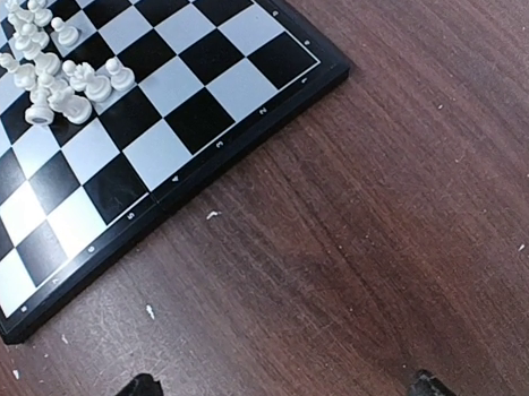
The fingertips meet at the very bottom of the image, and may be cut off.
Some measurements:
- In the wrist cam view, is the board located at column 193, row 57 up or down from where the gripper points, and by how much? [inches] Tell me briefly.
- It's 2.8 in up.
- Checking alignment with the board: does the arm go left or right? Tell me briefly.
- I'm going with left.
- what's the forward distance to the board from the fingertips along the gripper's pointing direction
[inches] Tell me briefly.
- Still 7.1 in.
